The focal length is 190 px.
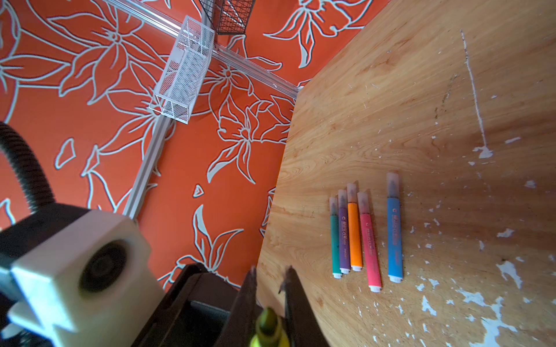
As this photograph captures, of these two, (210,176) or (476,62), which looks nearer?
(476,62)

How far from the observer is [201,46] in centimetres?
60.5

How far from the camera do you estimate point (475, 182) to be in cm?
20.2

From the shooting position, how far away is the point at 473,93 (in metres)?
0.228

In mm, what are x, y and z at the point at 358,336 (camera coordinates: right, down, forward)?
(121, 218, 268)

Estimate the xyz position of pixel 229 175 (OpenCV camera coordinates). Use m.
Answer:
(-0.153, 0.026, 0.710)

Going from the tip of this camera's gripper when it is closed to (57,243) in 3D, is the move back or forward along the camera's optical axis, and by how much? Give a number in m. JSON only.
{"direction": "back", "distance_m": 0.024}

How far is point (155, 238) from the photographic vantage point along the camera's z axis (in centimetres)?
60.2

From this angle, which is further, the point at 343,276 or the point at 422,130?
the point at 343,276

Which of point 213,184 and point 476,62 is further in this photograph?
point 213,184

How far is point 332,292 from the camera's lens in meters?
0.332

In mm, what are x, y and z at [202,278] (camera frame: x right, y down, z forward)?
(-48, 72, 135)

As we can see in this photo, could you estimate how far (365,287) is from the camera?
0.925ft

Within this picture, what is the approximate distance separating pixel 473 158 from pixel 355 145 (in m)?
0.188

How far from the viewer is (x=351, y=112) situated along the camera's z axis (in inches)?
17.06

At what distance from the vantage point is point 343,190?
0.369 metres

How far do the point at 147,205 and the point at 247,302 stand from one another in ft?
2.150

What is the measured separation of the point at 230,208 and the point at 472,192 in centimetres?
62.0

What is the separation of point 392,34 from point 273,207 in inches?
20.90

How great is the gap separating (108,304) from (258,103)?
760 millimetres

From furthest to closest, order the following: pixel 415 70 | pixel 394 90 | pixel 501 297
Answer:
pixel 394 90
pixel 415 70
pixel 501 297

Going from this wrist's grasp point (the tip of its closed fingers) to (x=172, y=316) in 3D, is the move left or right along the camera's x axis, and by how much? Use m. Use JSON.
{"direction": "left", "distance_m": 0.058}

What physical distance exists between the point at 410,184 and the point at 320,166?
9.04 inches

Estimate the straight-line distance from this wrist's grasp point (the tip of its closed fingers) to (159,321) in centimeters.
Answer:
7.7

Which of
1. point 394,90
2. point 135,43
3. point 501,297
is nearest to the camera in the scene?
point 501,297

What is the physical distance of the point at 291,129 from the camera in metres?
0.742

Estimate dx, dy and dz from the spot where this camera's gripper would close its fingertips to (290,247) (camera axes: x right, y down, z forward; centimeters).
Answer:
(4.9, 14.2, 40.5)
